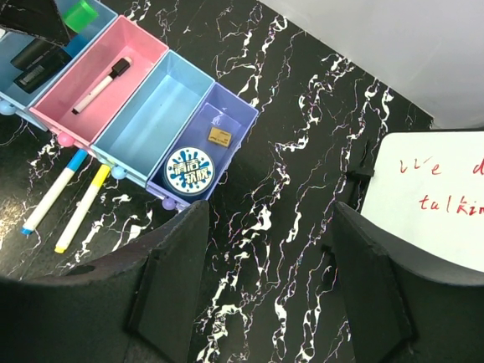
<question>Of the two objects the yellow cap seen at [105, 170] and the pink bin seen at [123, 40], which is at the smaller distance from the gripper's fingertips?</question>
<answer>the yellow cap</answer>
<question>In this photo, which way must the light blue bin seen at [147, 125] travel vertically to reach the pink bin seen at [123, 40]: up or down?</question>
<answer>up</answer>
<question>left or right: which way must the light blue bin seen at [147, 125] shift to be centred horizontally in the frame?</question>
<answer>right</answer>
